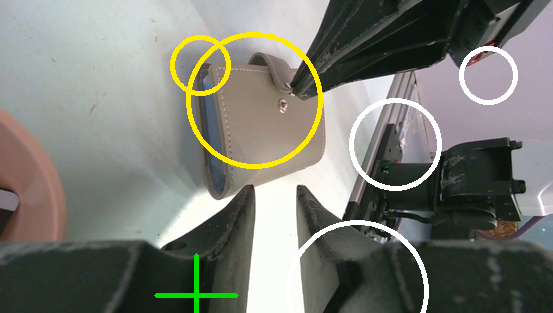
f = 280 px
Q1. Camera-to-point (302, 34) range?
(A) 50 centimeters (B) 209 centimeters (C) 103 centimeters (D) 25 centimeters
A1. (D) 25 centimeters

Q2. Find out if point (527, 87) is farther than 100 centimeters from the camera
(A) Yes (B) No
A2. (B) No

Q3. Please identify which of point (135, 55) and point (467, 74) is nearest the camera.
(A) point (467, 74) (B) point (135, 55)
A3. (B) point (135, 55)

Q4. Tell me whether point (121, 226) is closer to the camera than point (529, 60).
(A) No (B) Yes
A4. (B) Yes

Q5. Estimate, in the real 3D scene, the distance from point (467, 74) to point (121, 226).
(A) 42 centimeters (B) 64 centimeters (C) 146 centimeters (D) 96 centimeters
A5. (B) 64 centimeters

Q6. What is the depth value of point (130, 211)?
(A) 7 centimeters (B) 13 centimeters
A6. (B) 13 centimeters

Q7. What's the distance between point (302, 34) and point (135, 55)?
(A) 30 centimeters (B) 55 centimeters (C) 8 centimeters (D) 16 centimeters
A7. (D) 16 centimeters

